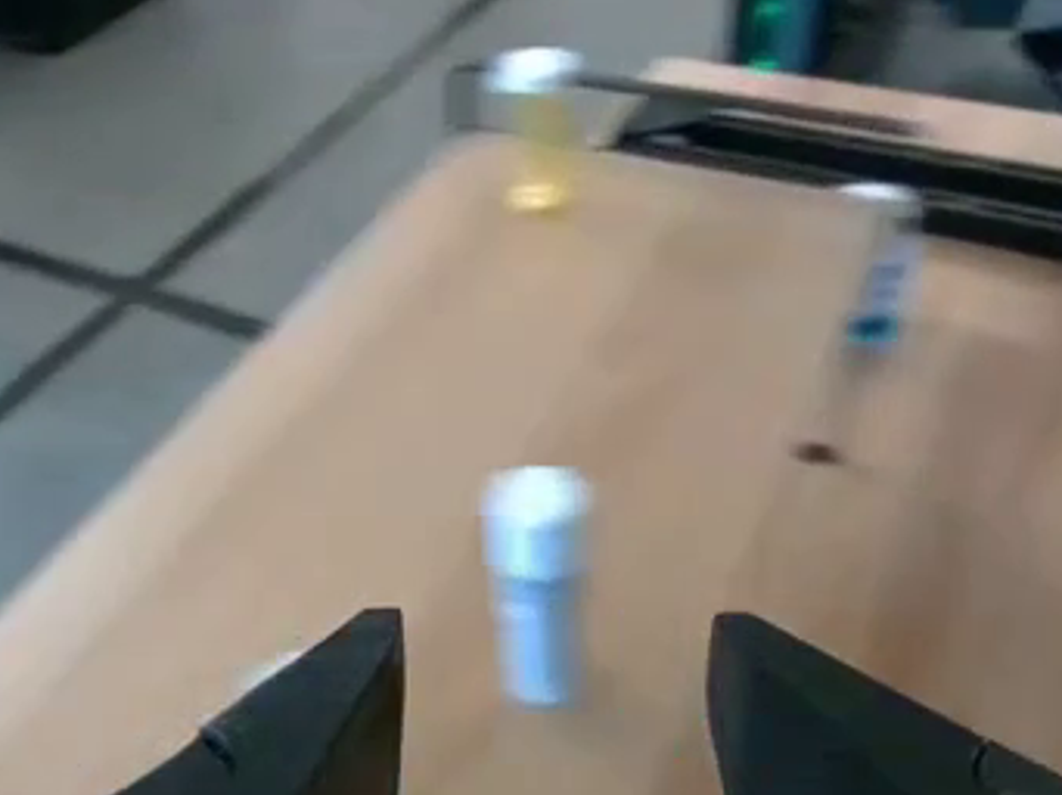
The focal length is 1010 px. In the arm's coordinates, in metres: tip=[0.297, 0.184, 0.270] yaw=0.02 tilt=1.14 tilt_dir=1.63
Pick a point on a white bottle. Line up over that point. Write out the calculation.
White bottle: pixel (538, 579)
Where the gripper would land: below the image
Gap right in the image ≈ -0.005 m
Gap up in the image ≈ 0.081 m
Image right, in the arm's axes = (cos(yaw), sin(yaw)) = (cos(0.02), sin(0.02)) = (1.000, 0.020)
Image up, in the arm's axes = (-sin(yaw), cos(yaw)) = (-0.020, 1.000)
Move = gap right · image right + gap up · image up = -0.005 · (1.000, 0.020) + 0.081 · (-0.020, 1.000) = (-0.007, 0.081) m
Goal = tip + move = (0.297, 0.184) + (-0.007, 0.081) = (0.290, 0.265) m
Distance to move = √((-0.007)² + 0.081²) = 0.081 m
Lined up to begin with (within 0.02 m)? 0.081 ≥ 0.02, so no
